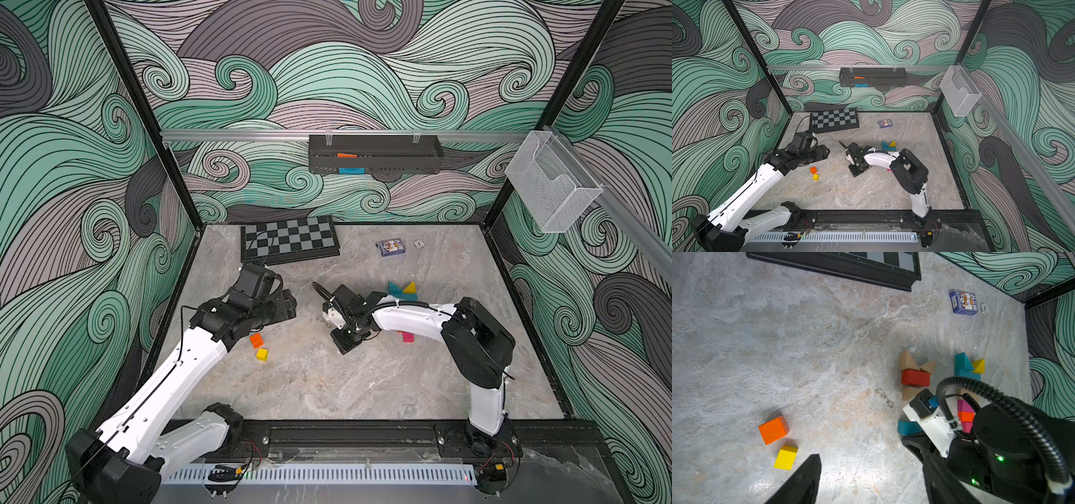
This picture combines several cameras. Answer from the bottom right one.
Which is the shorter reach from the fingertips, the orange block located at 966,416 or the yellow cube located at 786,458? I'd say the yellow cube.
Does the end effector have to travel left to line up with the orange cube located at 774,429? (Y/N) Y
How far should the end effector advance along its axis to be level with the teal wedge located at 963,362 (centimeters)? It's 30.0 cm.
Give me the depth of the orange cube located at 774,429. (Unit: centimeters) I'd estimate 21.3 cm.
Is the red block located at 915,378 positioned less than 12 cm from the arm's fingertips? (Y/N) N
How far ahead along the tool axis is the yellow wedge located at 979,366 from the TCP (centimeters)? Approx. 31.3 cm.
Which way must you shift to be aligned with the teal wedge located at 963,362: left or right? The teal wedge located at 963,362? right.
